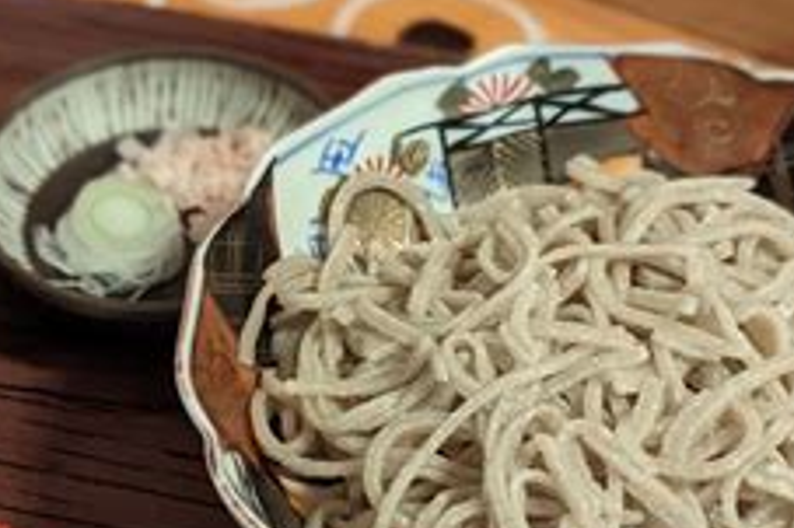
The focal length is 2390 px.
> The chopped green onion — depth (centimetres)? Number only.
47.8
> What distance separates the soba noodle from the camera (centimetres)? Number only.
42.0
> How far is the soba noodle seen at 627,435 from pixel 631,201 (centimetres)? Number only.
5.7
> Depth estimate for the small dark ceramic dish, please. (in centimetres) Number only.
50.8
